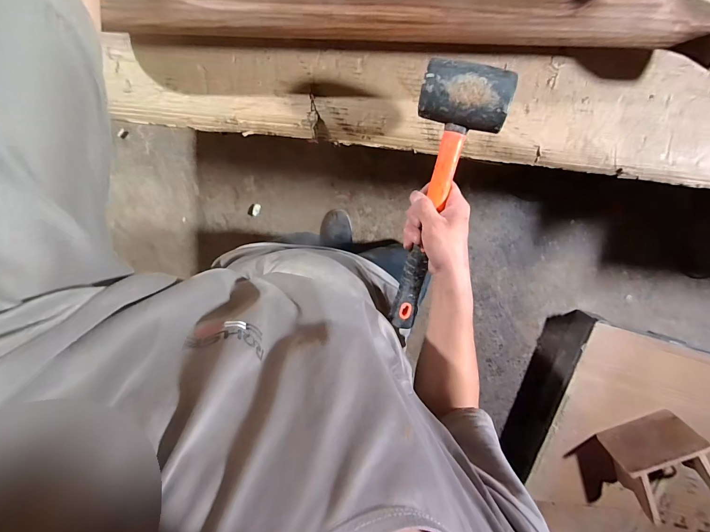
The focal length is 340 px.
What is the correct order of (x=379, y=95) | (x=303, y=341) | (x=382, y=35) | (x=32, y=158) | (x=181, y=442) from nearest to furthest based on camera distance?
(x=32, y=158), (x=181, y=442), (x=303, y=341), (x=382, y=35), (x=379, y=95)

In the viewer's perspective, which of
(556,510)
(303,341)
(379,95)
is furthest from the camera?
(556,510)

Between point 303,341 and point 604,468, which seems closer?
point 303,341

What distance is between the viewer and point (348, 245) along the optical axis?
1367 mm

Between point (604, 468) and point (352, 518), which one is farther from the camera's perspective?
point (604, 468)

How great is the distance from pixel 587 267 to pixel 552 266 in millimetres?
154

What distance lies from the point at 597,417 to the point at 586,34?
1540 millimetres

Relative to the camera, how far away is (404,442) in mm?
227

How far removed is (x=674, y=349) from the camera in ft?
4.284

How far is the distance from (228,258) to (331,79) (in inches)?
12.64

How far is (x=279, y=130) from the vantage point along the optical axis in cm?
53.3

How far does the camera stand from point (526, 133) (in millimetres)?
511

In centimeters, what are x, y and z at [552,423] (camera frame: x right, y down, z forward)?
(84.4, 66.7, 143.1)

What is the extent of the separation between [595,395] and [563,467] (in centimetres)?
38.7

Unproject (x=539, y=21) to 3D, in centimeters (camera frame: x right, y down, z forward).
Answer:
(23.2, -30.9, 40.4)

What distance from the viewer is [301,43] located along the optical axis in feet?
1.653

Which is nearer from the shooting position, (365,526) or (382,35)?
(365,526)

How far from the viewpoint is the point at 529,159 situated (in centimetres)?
53.5

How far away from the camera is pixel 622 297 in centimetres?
146.0

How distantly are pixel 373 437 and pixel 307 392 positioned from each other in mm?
51

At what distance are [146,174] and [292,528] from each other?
5.170 ft

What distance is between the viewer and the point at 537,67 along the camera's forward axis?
0.492 m

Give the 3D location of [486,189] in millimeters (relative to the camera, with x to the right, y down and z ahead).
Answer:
(545, -321, 1368)
